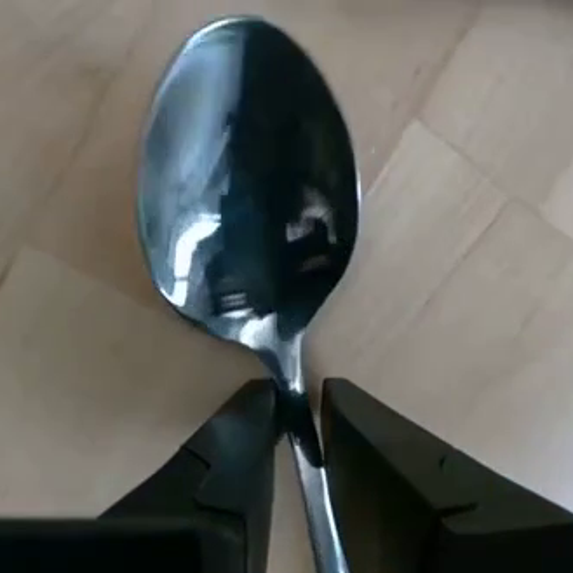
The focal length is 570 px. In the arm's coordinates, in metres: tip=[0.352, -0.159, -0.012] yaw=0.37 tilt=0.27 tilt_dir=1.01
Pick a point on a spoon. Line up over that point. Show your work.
Spoon: pixel (248, 180)
Where the gripper would land: (286, 407)
Gap right in the picture ≈ -0.010 m
Gap up in the picture ≈ 0.043 m
Picture right, in the arm's axes = (cos(yaw), sin(yaw)) = (cos(0.37), sin(0.37)) = (0.932, 0.362)
Picture up, in the arm's axes = (-sin(yaw), cos(yaw)) = (-0.362, 0.932)
Move = gap right × picture right + gap up × picture up = -0.010 × (0.932, 0.362) + 0.043 × (-0.362, 0.932) = (-0.025, 0.036) m
Target = tip + move = (0.352, -0.159) + (-0.025, 0.036) = (0.327, -0.123) m
Length of the move = √((-0.025)² + 0.036²) = 0.044 m
Lined up before the move (within 0.02 m)? 0.044 ≥ 0.02, so no
